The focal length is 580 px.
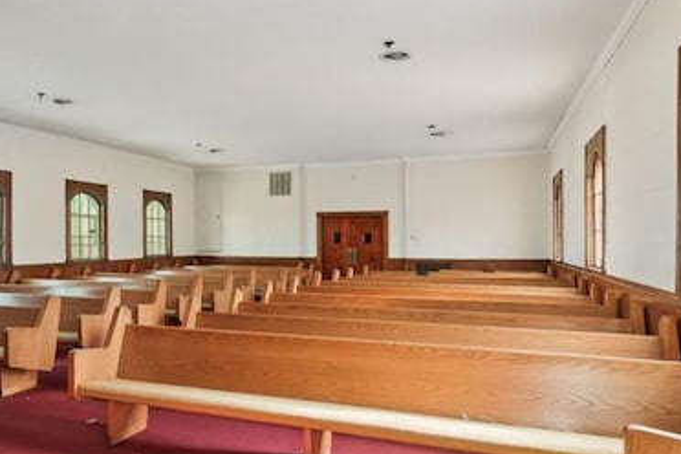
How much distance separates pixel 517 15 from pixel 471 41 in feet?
1.59

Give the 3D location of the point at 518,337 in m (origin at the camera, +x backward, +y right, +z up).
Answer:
(-2.91, 0.84, -0.54)

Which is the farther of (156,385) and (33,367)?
(33,367)

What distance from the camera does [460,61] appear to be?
4.78 meters

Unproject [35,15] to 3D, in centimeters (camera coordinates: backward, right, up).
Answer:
(-345, -190, 132)

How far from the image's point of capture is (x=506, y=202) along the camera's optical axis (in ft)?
32.5

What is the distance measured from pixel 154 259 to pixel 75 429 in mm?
6682

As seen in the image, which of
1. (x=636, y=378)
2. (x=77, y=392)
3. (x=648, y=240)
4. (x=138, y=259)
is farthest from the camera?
(x=138, y=259)

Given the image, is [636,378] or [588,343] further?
[588,343]

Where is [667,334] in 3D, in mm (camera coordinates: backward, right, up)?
(-2642, 1359, -458)

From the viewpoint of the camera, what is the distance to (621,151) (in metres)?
4.11

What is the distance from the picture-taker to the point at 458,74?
16.9ft

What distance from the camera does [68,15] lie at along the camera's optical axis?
3485 millimetres

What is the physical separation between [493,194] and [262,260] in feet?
13.8

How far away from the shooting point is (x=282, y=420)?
233 cm

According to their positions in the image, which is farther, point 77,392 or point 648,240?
point 648,240

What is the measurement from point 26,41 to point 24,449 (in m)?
2.77

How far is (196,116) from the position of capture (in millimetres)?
6485

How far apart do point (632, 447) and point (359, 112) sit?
5.24 metres

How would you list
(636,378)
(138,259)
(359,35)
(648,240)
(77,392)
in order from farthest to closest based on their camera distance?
(138,259) > (359,35) > (648,240) > (77,392) > (636,378)

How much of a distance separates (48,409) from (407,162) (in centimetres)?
781

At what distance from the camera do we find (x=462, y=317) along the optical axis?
3459 mm

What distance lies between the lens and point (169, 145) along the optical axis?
829 centimetres
